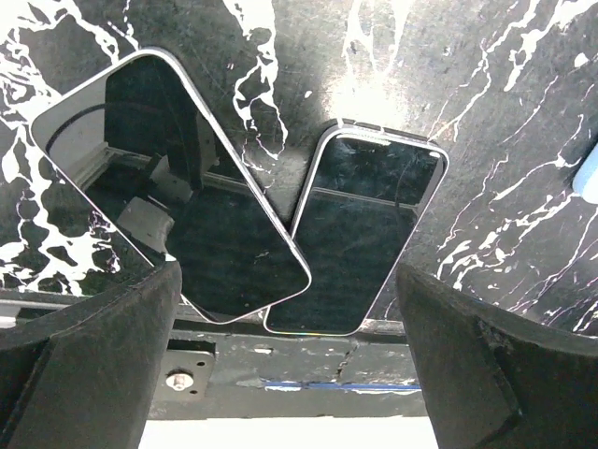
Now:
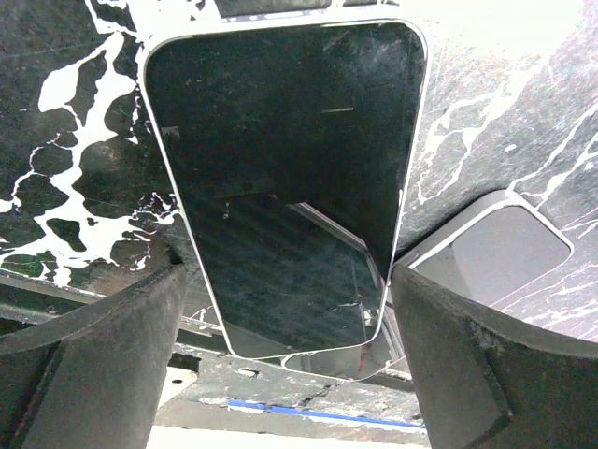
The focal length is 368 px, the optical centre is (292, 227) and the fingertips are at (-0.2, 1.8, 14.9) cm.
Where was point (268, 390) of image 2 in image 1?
[294, 366]
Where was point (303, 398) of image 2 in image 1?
[336, 371]
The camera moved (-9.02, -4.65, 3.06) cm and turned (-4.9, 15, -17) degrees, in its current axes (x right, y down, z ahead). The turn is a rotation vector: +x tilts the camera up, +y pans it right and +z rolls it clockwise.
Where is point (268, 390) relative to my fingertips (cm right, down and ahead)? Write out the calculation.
Same point in image 1: (294, 366)
Lens distortion: small
With the camera's turn undone = (294, 366) rotated by (4.9, -15, 17) degrees = (161, 317)
Shift in x = 161 − 268 = -107 px
Pixels from centre = 161 − 292 = -131 px
Depth = (focal length × move right − pixels from centre × move ahead) / shift = (368 × (-9.02) − (-131) × 3.06) / (-107) = (-3319.36 − (-400.86)) / (-107) = -2918.5 / (-107) = 27.3 cm
Right of the camera = (x − centre x) × depth / focal length = (268 − 292) × 27.3 / 368 = -1.8 cm
Down from the camera = (y − centre y) × depth / focal length = (390 − 227) × 27.3 / 368 = 12.1 cm
Offset = (right, down, depth) − fingertips = (-1.8, 12.1, 27.3) − (-0.2, 1.8, 14.9) = (-1.6, 10.3, 12.4) cm
Would closing now pinch that exact spot? no
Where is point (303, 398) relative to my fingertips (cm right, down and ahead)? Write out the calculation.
Same point in image 1: (336, 371)
Lens distortion: small
With the camera's turn undone = (336, 371) rotated by (4.9, -15, 17) degrees = (201, 330)
Shift in x = 201 − 303 = -102 px
Pixels from centre = 201 − 292 = -91 px
Depth = (focal length × move right − pixels from centre × move ahead) / shift = (368 × (-9.02) − (-91) × 3.06) / (-102) = (-3319.36 − (-278.46)) / (-102) = -3040.9 / (-102) = 29.8 cm
Right of the camera ≈ 0.9 cm
Down from the camera ≈ 14.0 cm
Offset = (right, down, depth) − fingertips = (0.9, 14.0, 29.8) − (-0.2, 1.8, 14.9) = (1.1, 12.2, 14.9) cm
Would closing now pinch that exact spot? no
